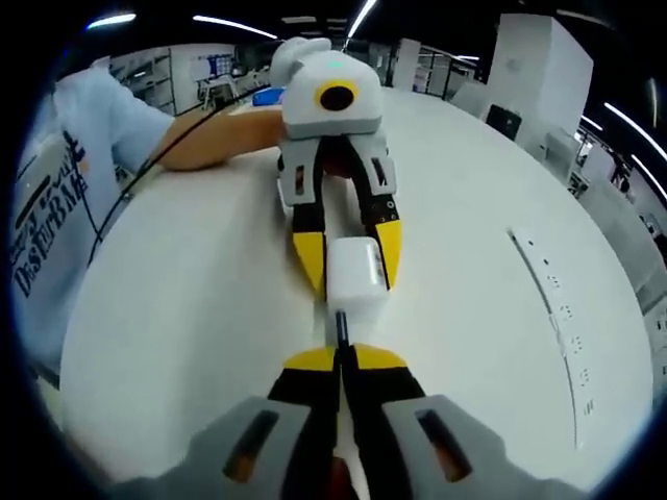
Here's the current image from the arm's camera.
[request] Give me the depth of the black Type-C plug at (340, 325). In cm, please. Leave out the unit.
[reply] 13.0
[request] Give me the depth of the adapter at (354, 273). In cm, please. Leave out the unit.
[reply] 13.6
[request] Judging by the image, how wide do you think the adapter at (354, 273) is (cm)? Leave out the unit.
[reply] 3.6
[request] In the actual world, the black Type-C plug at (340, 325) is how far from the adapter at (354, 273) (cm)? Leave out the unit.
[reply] 3.4
